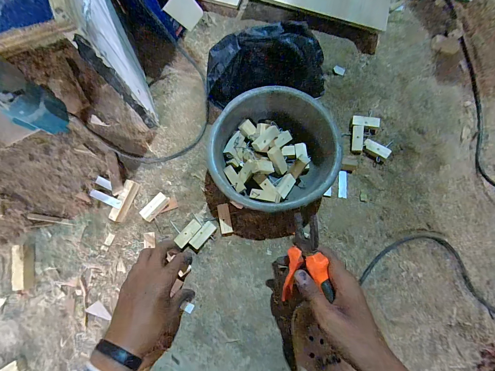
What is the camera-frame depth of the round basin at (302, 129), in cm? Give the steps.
Opposite edges: (206, 151), (342, 150)
True size parallel to the image plane ≈ 24.0 cm
Apparent size = √((342 - 206)² + (151 - 150)²) = 136 px
Focal length ≈ 240 px
Depth = focal length × true size / apparent size = 240 × 24.0 / 136 = 42.4 cm
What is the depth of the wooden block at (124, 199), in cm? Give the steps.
Opposite edges: (133, 181), (114, 221)
True size parallel to the image plane ≈ 8.2 cm
Apparent size = √((133 - 114)² + (221 - 181)²) = 44 px
Depth = focal length × true size / apparent size = 240 × 8.2 / 44 = 44.7 cm
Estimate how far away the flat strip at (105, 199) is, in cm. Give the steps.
Opposite edges: (89, 192), (121, 206)
True size parallel to the image plane ≈ 6.4 cm
Apparent size = √((121 - 89)² + (206 - 192)²) = 35 px
Depth = focal length × true size / apparent size = 240 × 6.4 / 35 = 43.9 cm
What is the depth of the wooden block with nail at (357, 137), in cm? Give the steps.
Opposite edges: (358, 125), (356, 153)
True size parallel to the image plane ≈ 5.7 cm
Apparent size = √((358 - 356)² + (153 - 125)²) = 28 px
Depth = focal length × true size / apparent size = 240 × 5.7 / 28 = 48.9 cm
